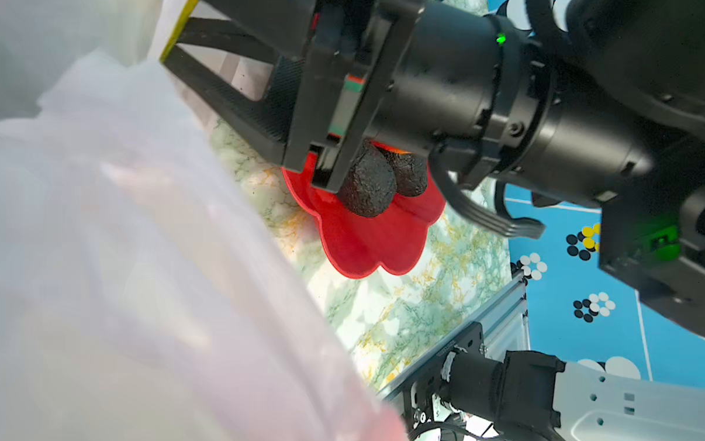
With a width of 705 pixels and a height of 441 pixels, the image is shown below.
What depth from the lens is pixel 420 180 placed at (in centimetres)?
41.1

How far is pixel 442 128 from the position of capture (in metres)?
0.138

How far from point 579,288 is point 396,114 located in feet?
2.496

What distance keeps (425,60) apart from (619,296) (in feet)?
2.495

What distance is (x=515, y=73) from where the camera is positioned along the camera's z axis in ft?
0.424

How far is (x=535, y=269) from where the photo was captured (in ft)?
2.655

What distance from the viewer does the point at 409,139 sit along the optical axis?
0.142m

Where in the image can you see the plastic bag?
(49,257)

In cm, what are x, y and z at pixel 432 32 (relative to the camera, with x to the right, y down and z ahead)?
(2.6, -5.8, 12.5)

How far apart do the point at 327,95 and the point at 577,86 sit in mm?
83

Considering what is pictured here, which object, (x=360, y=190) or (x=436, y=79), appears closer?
(x=436, y=79)

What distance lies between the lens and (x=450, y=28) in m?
0.127

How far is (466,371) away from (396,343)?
11.3 cm

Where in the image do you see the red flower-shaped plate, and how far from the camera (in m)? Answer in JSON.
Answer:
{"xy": [368, 244], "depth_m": 0.375}

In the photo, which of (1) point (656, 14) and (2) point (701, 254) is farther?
(2) point (701, 254)

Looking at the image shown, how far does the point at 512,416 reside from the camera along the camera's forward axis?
46.5 centimetres

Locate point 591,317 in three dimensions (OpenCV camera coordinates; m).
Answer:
(0.424, 0.154, 0.766)

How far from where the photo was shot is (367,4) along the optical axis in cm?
11.1
